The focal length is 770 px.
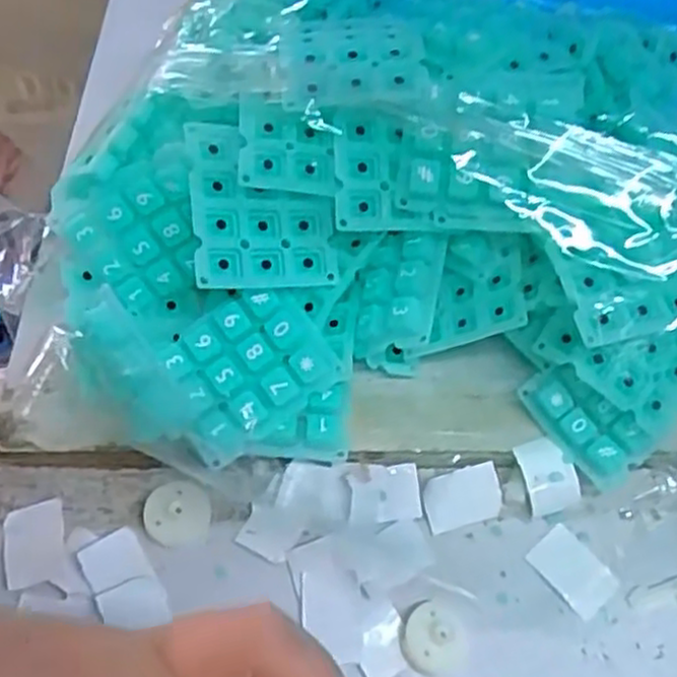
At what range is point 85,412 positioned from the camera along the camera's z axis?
293mm

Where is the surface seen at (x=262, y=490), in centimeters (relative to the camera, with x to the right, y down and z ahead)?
(-2.8, 5.7, 29.2)

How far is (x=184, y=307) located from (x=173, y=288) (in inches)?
0.49

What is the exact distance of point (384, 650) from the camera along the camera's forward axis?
10.34 inches

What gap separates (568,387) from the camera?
288 mm

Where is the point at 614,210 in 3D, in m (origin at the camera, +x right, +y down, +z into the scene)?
(0.094, -0.043, 0.258)

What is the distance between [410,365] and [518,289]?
0.052 m

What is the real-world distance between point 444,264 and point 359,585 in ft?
0.391

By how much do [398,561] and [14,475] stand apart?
0.147 metres

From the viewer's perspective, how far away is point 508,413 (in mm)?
298

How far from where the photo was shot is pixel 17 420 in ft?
0.961

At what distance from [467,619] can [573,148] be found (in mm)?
166

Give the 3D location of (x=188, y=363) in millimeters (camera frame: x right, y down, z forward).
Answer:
(-53, 9, 276)

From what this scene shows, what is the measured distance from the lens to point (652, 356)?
0.275 meters

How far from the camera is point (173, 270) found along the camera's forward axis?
0.294m

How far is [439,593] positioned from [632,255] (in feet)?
0.444

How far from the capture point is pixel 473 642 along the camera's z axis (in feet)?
0.873

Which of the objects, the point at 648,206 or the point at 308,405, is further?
the point at 308,405

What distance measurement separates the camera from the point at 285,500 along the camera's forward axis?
291 mm

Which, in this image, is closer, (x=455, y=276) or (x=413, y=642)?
(x=413, y=642)
